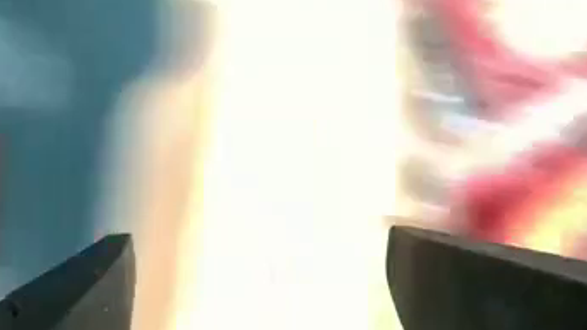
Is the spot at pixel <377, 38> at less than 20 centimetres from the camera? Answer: nope
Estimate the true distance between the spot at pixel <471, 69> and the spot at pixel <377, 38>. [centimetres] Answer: 6.4 centimetres
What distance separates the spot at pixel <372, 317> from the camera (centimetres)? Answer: 30.2 centimetres
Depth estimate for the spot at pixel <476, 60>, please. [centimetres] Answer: 33.4 centimetres
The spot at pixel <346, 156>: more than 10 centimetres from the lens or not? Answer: yep
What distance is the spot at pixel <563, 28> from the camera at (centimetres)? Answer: 36.6 centimetres
